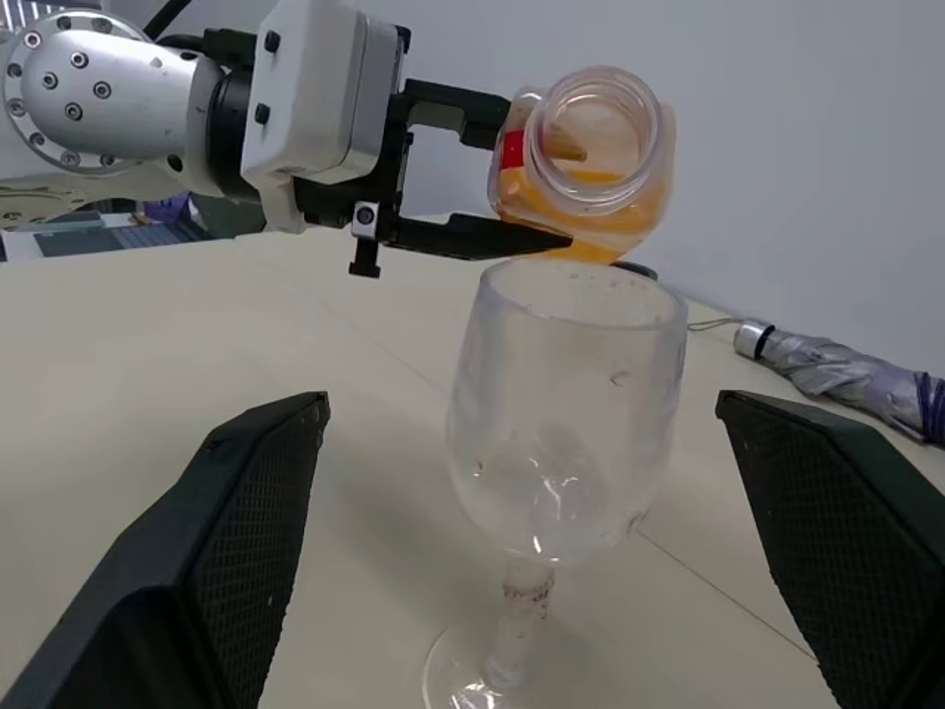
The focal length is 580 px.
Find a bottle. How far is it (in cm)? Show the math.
Pixel: (585, 151)
Edges: (495, 152), (672, 172)
Span in pixels = √((672 - 495)² + (172 - 152)²) = 178 px
True span ≈ 6.1 cm
Depth = focal length · true span / span in pixels = 580 · 6.1 / 178 = 19.9 cm
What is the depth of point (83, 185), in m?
0.219
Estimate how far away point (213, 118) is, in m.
0.209
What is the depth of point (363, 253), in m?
0.230
